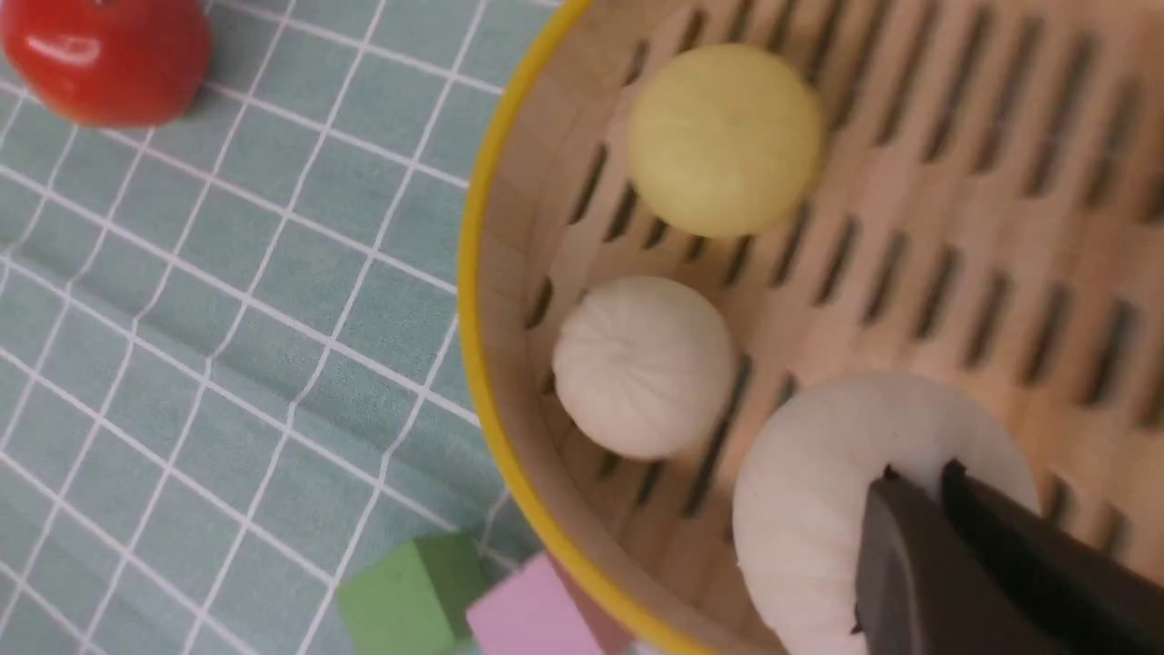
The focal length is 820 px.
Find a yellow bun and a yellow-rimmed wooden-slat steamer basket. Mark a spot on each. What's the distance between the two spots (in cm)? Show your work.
Yellow bun: pixel (725, 115), depth ≈ 22.3 cm
Yellow-rimmed wooden-slat steamer basket: pixel (959, 267), depth ≈ 22.6 cm
Offset across the image ≈ 7.6 cm
Depth offset = 22.6 - 22.3 = 0.3 cm
Straight-line distance = √(offset across the image² + depth offset²) = √(7.6² + 0.3²) = 7.6 cm
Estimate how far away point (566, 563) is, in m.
0.208
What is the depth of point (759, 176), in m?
0.223
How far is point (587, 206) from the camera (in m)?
0.267
